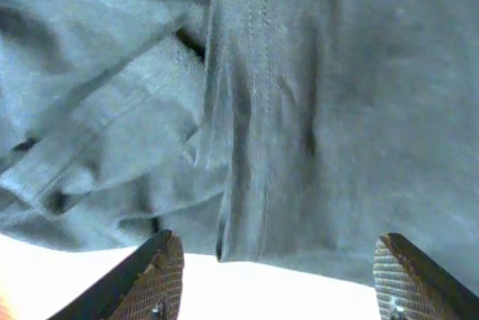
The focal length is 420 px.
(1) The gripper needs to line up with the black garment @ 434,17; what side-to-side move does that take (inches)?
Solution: Something like 2.6 inches to the right.
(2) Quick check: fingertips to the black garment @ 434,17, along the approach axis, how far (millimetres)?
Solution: About 102 millimetres.
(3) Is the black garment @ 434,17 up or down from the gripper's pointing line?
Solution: Move the gripper up.
